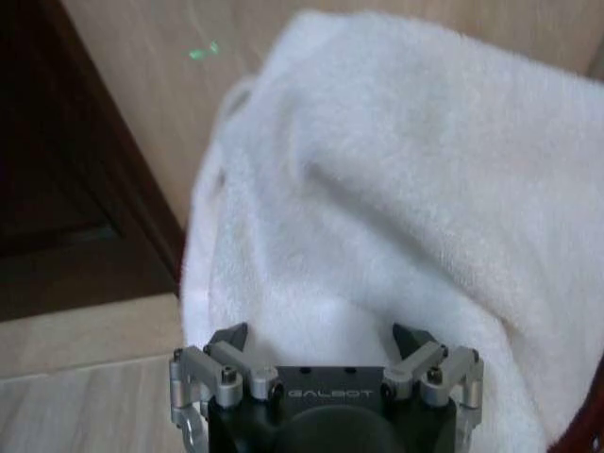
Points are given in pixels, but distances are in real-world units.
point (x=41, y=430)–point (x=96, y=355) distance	137 millimetres.
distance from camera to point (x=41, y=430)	634 millimetres.
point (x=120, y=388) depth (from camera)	653 millimetres.
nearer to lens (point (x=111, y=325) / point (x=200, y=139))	Point (x=200, y=139).
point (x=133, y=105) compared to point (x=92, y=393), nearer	Point (x=133, y=105).
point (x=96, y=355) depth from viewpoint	695 millimetres.
